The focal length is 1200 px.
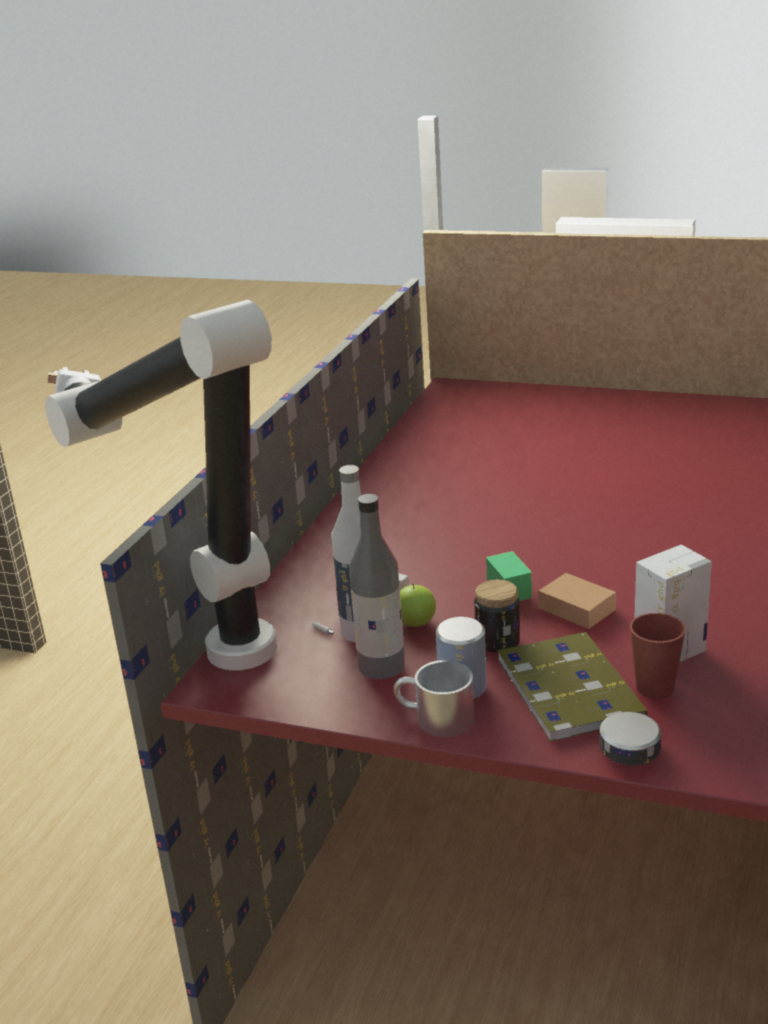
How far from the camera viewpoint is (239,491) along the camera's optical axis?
5.897 ft

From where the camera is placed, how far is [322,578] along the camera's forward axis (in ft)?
7.197

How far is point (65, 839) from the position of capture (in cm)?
279.5

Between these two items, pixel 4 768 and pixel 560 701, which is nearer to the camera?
pixel 560 701

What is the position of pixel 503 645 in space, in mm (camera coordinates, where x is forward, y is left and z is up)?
(1929, -192, -215)

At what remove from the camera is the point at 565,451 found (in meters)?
2.613

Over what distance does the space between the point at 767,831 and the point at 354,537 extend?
1350 millimetres

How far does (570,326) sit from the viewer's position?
288.2 centimetres

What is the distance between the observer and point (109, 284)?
699.9cm

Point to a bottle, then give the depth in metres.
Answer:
(376, 598), 1.831 metres

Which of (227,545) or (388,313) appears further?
(388,313)

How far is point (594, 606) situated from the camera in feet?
6.496

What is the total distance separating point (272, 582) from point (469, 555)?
0.368 metres

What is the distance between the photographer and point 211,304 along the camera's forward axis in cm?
650.7

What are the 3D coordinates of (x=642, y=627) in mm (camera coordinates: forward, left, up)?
(1818, -392, -175)

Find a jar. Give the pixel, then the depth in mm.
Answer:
(498, 614), 1902 mm

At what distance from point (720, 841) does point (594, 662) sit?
1.007m

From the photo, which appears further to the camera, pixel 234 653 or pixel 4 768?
pixel 4 768

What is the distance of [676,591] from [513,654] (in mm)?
274
